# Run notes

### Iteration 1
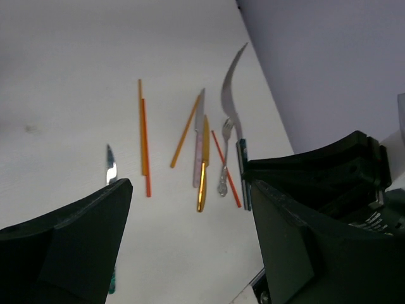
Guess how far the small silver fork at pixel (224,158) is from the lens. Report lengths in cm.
The camera is 57.0cm from the small silver fork at pixel (224,158).

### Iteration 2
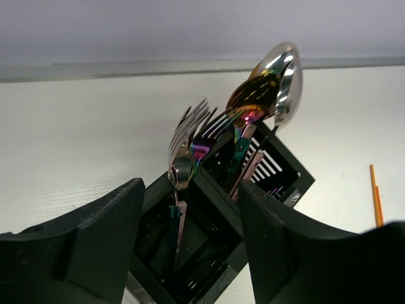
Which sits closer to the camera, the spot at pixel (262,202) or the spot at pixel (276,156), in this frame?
The spot at pixel (262,202) sits closer.

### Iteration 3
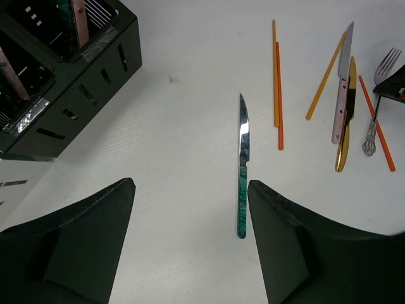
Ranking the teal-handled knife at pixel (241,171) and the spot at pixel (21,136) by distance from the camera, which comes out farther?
The teal-handled knife at pixel (241,171), I'd say.
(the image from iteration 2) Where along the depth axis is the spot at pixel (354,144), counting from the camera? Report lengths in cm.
The depth is 45.2cm.
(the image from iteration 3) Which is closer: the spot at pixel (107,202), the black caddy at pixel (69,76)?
The spot at pixel (107,202), I think.
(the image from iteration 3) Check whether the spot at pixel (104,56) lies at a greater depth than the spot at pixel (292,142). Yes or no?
no
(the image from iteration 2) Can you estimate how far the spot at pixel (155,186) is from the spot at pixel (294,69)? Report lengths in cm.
I'd say 15.4cm.
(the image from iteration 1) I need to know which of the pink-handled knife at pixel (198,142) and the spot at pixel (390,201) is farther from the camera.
The pink-handled knife at pixel (198,142), it's more distant.
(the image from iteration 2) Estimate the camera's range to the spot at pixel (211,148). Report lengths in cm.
It's roughly 20.7cm from the lens.
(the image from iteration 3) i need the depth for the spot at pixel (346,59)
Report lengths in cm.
Around 44.7cm.
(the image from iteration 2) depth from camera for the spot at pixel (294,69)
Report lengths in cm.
It's 21.0cm away.
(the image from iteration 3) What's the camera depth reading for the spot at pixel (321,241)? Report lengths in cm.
6.1cm.
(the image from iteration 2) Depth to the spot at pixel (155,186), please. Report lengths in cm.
Roughly 20.7cm.
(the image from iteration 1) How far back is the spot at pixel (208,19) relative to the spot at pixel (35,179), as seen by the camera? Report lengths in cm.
Looks like 28.8cm.
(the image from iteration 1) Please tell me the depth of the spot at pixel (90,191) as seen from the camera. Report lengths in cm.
I'd estimate 38.6cm.
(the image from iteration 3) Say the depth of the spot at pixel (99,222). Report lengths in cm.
Roughly 10.1cm from the viewpoint.
